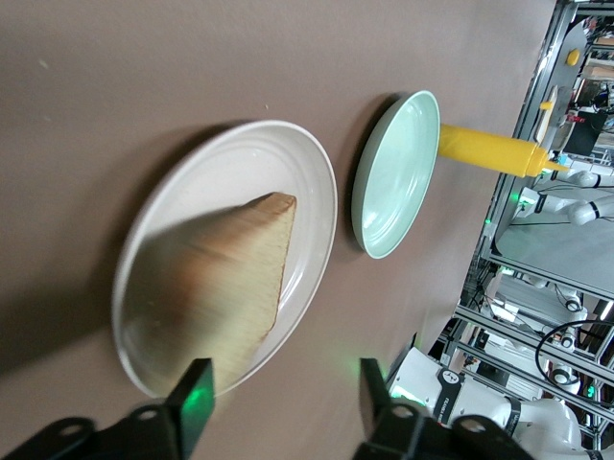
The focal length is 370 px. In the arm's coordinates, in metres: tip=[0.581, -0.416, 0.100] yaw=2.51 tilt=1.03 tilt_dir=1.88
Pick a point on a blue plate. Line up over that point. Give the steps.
Blue plate: at (399, 153)
Spot straight below the gripper: (205, 321)
Gap right in the picture ~ 0.344 m
Gap up in the picture ~ -0.043 m, after correcting for the viewing angle (in raw pixels, the point is above the landing spot)
Picture right, in the arm's axes = (cos(yaw), sin(yaw)) = (cos(2.51), sin(2.51)) = (-0.807, 0.590)
Picture up, in the arm's axes = (-sin(yaw), cos(yaw)) = (-0.590, -0.807)
Move = gap right * picture right + gap up * picture up = 0.344 * (-0.807, 0.590) + (-0.043) * (-0.590, -0.807) = (-0.252, 0.238) m
Goal = tip + move = (0.581, -0.416) + (-0.252, 0.238) = (0.329, -0.178) m
Length of the move = sqrt((-0.252)**2 + 0.238**2) = 0.347 m
Lined up before moving (within 0.02 m)? 0.347 >= 0.02, so no
